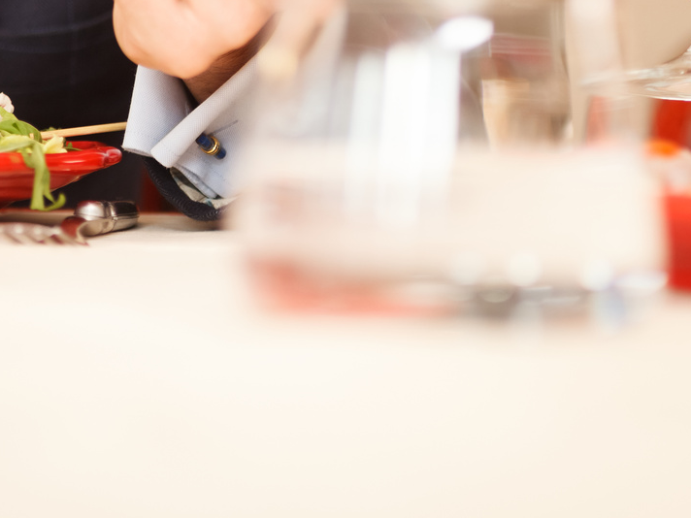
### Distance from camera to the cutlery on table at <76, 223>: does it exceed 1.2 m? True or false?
false

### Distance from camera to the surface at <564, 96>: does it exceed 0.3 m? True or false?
true

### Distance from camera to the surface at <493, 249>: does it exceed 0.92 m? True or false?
false

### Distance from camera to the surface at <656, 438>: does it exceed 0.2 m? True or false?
true

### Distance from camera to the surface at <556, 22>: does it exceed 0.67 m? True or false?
false

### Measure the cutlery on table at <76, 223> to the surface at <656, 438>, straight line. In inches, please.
12 in

